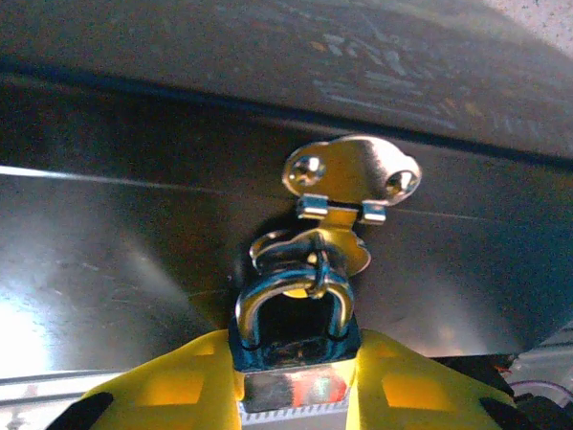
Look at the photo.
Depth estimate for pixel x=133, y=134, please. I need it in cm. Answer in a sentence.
Looking through the camera, pixel x=133, y=134 is about 5.4 cm away.
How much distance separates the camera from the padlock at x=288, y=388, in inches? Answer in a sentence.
The range from the camera to the padlock at x=288, y=388 is 3.4 in.
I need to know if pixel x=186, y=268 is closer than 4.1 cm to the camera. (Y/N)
N
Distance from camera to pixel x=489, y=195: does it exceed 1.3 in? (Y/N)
Y
